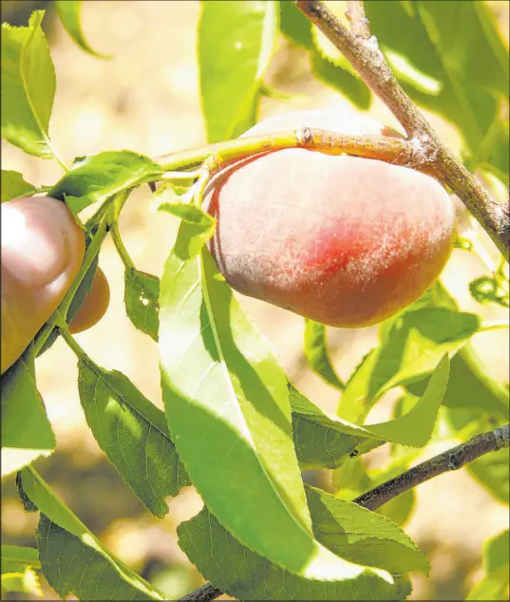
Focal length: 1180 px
Q: In the real world, how wide is the green leaf at (x=234, y=413)?
A: 2.8 cm
Q: Give an estimate of the distance between the thin green stem at (x=294, y=141) and the green leaf at (x=234, y=413).
A: 7.0 cm
Q: How wide must the gripper open to fit around the peach at (x=330, y=227)?
A: 5.1 cm
Q: As seen in the photo, which lies farther from the camera: the thin green stem at (x=294, y=141) or the tree branch at (x=435, y=466)?
A: the tree branch
